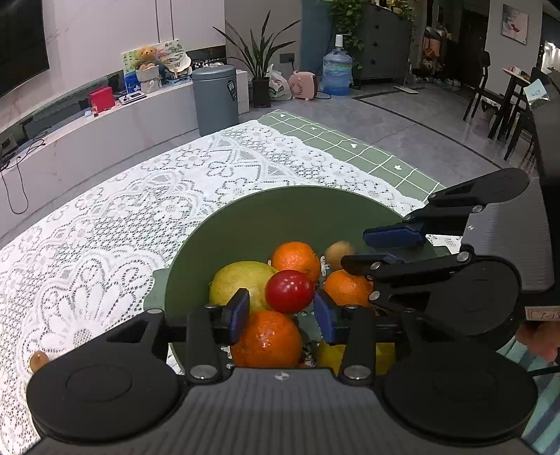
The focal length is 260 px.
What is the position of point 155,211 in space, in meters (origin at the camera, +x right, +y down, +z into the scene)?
(-0.172, -0.031, 0.330)

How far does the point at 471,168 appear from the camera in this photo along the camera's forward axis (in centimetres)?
130.2

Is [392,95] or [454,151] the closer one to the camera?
[454,151]

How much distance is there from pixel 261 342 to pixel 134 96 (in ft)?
5.28

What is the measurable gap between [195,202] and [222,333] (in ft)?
0.90

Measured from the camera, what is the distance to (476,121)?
2.11 m

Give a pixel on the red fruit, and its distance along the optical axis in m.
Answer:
(289, 291), 0.145 m

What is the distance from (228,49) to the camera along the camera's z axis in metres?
1.52

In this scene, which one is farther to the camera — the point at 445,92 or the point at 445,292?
the point at 445,92

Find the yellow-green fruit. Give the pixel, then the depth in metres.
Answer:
(238, 280), 0.183 metres

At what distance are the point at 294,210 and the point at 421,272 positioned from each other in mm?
134

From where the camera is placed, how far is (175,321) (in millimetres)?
94

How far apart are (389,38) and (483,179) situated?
10.109 feet

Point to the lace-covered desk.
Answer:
(104, 217)

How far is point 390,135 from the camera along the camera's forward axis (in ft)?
4.92

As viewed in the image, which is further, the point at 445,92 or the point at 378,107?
the point at 445,92

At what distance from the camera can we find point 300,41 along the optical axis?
6.014 ft

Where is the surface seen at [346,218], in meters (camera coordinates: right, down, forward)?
(0.060, -0.014, 0.235)

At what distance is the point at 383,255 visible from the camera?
166mm

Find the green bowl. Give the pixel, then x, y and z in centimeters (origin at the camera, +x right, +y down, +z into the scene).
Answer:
[224, 230], at (-4.6, -0.3, 20.8)

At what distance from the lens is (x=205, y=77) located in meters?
1.15
